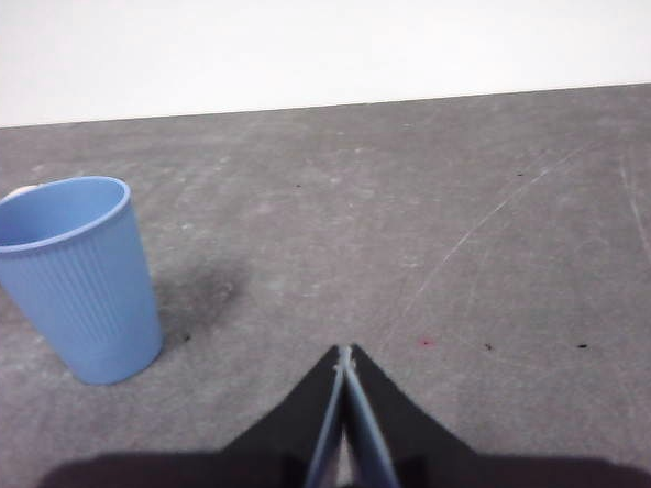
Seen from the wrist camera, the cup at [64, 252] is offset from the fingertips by 136mm to the left.
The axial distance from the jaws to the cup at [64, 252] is 112mm.
